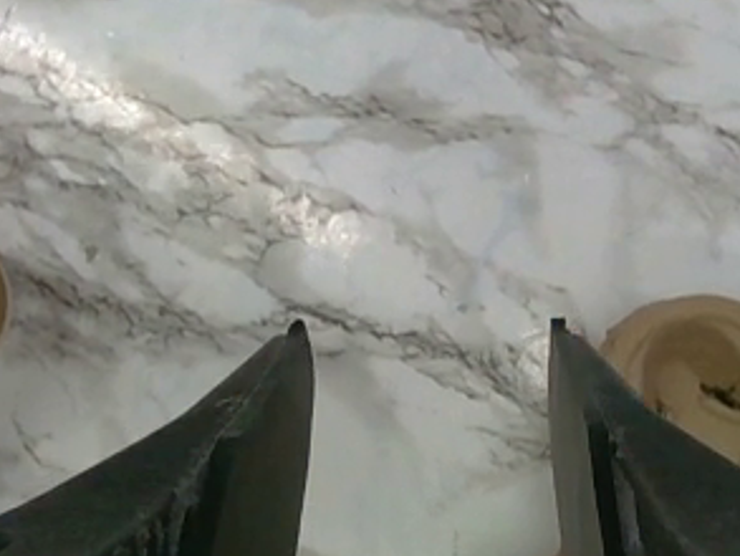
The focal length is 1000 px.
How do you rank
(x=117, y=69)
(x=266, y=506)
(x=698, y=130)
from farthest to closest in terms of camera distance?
(x=117, y=69) → (x=698, y=130) → (x=266, y=506)

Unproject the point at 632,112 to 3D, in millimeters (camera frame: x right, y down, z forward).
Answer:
(117, -74, 431)

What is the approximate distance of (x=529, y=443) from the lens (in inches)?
16.68

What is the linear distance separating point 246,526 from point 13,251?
375mm

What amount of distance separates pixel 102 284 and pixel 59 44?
4.42 inches

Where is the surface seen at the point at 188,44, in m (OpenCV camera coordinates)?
(-0.082, -0.106, 0.455)

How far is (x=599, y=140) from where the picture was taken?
432 millimetres

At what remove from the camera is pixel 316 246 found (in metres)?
0.441

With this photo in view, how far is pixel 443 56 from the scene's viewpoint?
44.2 centimetres

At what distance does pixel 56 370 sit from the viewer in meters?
0.448

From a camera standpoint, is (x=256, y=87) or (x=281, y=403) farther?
(x=256, y=87)

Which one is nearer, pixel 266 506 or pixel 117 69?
pixel 266 506

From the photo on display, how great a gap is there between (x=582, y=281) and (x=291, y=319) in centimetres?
12.7

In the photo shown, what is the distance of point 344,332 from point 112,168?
12.8 centimetres

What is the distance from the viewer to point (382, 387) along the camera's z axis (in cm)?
43.2

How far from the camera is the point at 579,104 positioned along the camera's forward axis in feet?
1.424

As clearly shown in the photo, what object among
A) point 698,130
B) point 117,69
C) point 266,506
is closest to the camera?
point 266,506

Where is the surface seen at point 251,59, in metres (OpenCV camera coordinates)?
(-0.053, -0.099, 0.451)

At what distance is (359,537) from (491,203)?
0.153 metres

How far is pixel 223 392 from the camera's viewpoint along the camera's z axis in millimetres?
123

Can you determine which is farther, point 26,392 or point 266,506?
point 26,392

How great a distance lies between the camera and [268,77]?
0.450m

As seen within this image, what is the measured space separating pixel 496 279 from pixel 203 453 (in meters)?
0.338
